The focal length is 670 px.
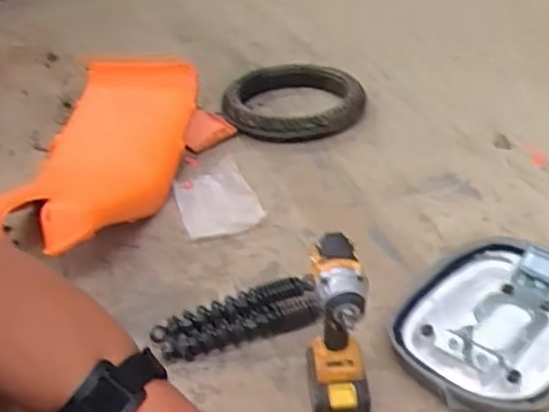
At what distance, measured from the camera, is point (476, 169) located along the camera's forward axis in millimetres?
1493

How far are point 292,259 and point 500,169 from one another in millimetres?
550

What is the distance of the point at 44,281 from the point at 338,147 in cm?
119.1

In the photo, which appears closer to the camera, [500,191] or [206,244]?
[206,244]

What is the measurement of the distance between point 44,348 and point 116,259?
0.85 meters

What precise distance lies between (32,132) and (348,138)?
76.2 centimetres

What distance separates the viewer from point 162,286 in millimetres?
1210

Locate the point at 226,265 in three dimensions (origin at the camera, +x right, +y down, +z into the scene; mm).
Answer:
(-88, 109, 1232)

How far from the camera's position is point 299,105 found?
66.54 inches

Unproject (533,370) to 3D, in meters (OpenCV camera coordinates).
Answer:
(0.374, 0.238, 0.978)

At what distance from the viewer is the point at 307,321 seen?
109.9cm

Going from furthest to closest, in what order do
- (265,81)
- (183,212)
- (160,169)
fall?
(265,81)
(160,169)
(183,212)

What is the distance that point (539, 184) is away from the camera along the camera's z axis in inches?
56.12

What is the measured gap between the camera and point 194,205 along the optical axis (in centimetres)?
140.3

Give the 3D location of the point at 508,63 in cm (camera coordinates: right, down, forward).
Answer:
(70.6, -43.1, 203.8)

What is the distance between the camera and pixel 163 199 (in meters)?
1.45

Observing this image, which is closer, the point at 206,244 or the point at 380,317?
the point at 380,317

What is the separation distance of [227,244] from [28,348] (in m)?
0.90

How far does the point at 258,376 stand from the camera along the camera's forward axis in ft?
3.39

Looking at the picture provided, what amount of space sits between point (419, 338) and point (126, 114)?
879 mm

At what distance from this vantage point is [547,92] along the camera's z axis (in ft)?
6.13

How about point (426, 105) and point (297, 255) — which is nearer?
point (297, 255)

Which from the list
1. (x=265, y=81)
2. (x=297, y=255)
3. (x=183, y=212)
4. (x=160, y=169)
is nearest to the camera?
(x=297, y=255)
